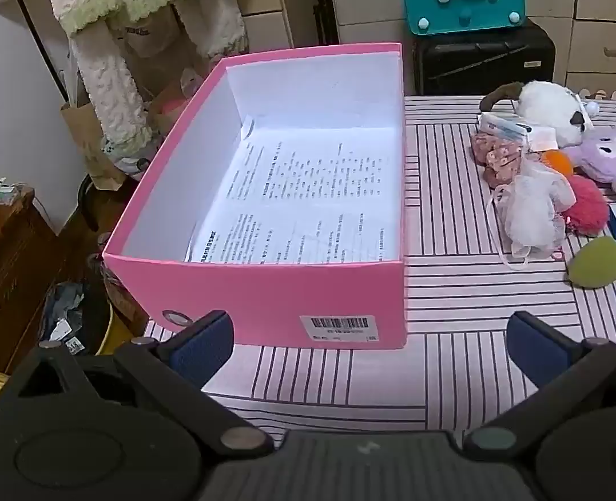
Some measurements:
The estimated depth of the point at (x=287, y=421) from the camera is 28.9cm.
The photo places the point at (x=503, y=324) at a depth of 30.1cm.
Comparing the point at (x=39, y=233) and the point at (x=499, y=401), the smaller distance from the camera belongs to the point at (x=499, y=401).
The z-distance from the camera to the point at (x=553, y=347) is 10.0cm.
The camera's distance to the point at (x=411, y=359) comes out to 30.2cm.
